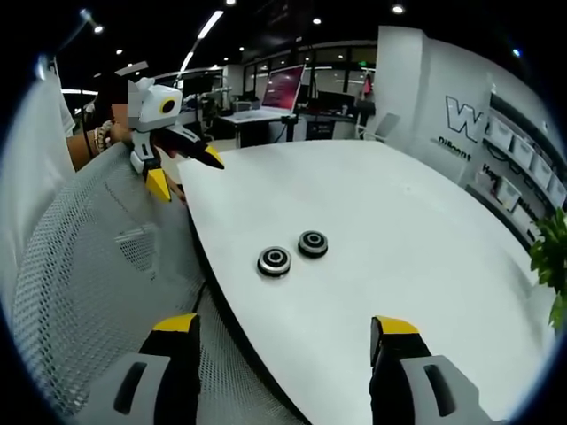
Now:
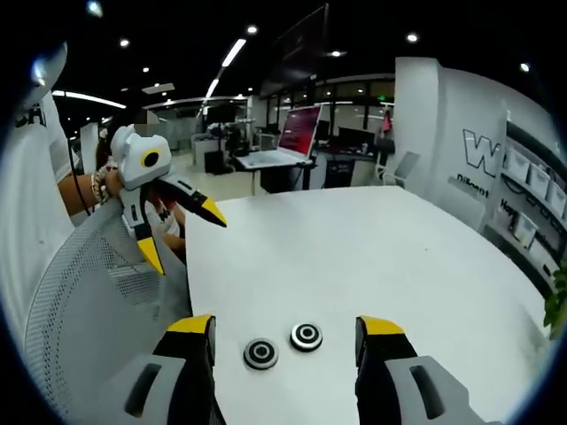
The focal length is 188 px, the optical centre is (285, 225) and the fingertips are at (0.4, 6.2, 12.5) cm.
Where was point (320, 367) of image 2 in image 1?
[328, 275]
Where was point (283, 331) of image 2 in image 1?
[291, 241]
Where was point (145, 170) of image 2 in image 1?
[160, 115]
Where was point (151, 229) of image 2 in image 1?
[160, 163]
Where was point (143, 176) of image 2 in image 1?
[156, 121]
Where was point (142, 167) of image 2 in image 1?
[159, 112]
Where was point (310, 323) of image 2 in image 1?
[315, 232]
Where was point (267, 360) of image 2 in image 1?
[281, 265]
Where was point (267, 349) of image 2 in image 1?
[280, 254]
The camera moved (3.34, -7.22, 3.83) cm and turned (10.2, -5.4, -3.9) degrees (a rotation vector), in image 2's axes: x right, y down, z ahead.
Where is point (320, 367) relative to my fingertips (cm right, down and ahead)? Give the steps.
Same point in image 1: (328, 275)
Lens distortion: too large to triangulate
Depth by eye ~ 19.0 cm
Right of the camera ~ 4.5 cm
Down from the camera ~ 18.4 cm
From the fingertips = (right, down, depth) - fingertips = (4.5, 18.4, 19.0) - (0.4, 6.2, 12.5) = (4.1, 12.2, 6.5) cm
Would closing now pinch that exact spot? no
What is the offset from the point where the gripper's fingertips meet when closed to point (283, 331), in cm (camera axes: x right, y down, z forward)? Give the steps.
Same point in image 1: (291, 241)
Lens distortion: too large to triangulate
Depth by eye ~ 23.6 cm
Right of the camera ~ -0.4 cm
Down from the camera ~ 15.0 cm
From the fingertips = (right, down, depth) - fingertips = (-0.4, 15.0, 23.6) - (0.4, 6.2, 12.5) = (-0.8, 8.8, 11.1) cm
Would closing now pinch that exact spot? no
